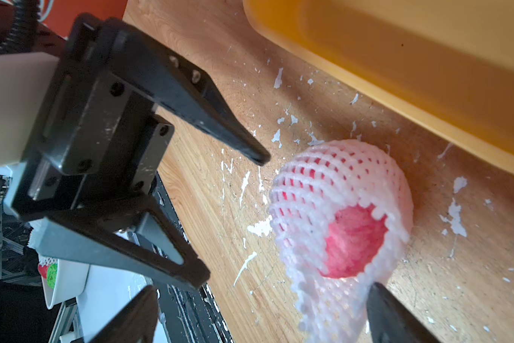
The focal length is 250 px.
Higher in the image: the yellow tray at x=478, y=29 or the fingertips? the yellow tray at x=478, y=29
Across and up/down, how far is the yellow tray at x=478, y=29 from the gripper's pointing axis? right 12.7 cm, up 8.2 cm
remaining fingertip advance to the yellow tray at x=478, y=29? 10.4 cm
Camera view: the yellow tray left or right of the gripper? right
